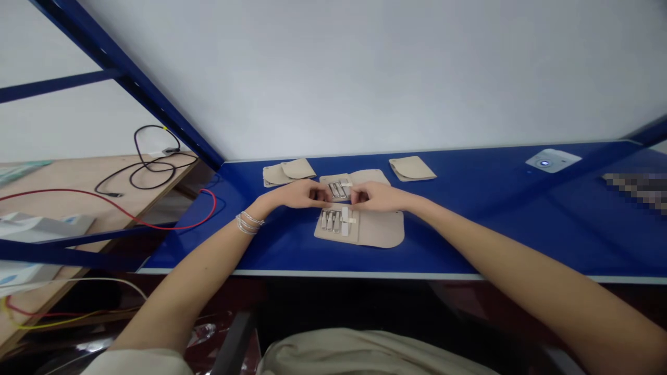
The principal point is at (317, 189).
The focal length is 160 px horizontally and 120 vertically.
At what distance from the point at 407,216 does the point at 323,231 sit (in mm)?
164

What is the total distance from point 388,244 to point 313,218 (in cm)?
14.9

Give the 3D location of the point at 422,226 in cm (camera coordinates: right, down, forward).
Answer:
(19.1, 9.0, 29.9)

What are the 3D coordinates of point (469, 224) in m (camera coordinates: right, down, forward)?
(0.211, 0.065, 0.228)

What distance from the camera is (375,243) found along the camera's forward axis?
0.285m

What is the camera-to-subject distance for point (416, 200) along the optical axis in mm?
260

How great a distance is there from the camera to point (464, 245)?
232mm

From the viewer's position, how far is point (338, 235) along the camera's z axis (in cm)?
29.8

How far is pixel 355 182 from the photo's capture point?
1.288ft

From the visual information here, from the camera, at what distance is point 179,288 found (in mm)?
217

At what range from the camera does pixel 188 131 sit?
1.356ft

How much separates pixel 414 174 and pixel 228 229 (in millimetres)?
412

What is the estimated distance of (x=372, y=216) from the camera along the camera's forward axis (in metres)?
0.321

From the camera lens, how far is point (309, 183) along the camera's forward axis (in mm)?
319

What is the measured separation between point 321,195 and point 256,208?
13.9cm

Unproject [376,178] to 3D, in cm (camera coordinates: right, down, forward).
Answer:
(14.3, -3.5, 39.7)
